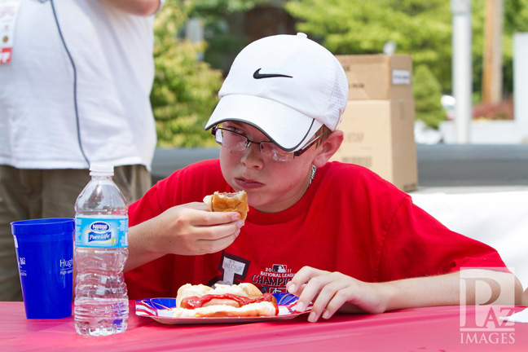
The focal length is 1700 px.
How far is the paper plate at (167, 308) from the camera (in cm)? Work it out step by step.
Opposite edges: (135, 314), (311, 307)
Real size ~ 20.1 cm
Size in the image = sqrt((311 - 135)**2 + (314 - 307)**2) = 176 px
Depth = focal length * real size / size in the image = 1700 * 20.1 / 176 = 194.1 cm
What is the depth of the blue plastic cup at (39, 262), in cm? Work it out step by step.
Opposite edges: (42, 218), (42, 319)
Real size ~ 11.4 cm
Size in the image = 319 - 218 = 101 px
Depth = focal length * real size / size in the image = 1700 * 11.4 / 101 = 191.9 cm
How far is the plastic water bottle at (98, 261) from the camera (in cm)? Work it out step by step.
Opposite edges: (100, 164), (100, 335)
Real size ~ 19.8 cm
Size in the image = 335 - 164 = 171 px
Depth = focal length * real size / size in the image = 1700 * 19.8 / 171 = 196.8 cm
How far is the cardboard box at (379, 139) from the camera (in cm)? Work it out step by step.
Opposite edges: (403, 99), (403, 190)
Real size ~ 16.7 cm
Size in the image = 190 - 99 = 91 px
Depth = focal length * real size / size in the image = 1700 * 16.7 / 91 = 312.0 cm
